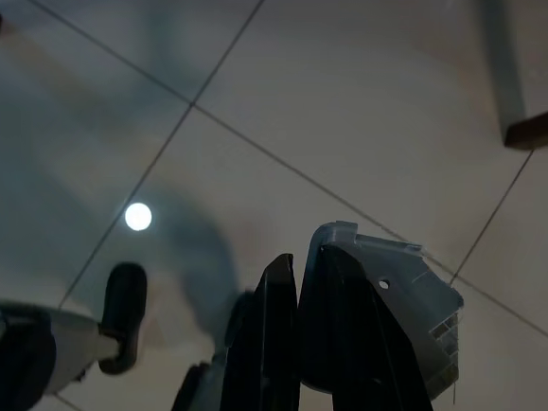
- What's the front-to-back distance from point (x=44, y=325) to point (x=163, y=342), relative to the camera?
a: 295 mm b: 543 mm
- a
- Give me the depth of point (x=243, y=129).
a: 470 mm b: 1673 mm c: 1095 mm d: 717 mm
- d
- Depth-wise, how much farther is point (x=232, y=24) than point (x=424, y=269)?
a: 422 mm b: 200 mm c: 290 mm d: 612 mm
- d
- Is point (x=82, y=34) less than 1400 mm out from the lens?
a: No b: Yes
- b
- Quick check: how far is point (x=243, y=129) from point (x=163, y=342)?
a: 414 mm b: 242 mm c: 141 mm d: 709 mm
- a
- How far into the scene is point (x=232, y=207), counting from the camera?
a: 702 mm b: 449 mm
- a
